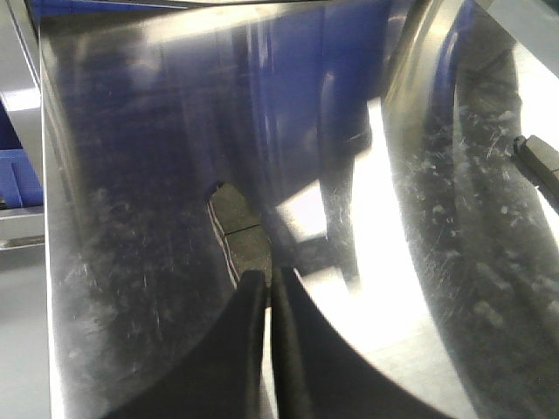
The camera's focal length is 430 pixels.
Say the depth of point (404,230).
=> Approximately 0.380 m.
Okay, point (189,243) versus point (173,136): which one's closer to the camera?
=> point (189,243)
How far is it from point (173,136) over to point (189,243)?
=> It's about 0.121 m.
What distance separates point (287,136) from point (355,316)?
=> 0.190 m
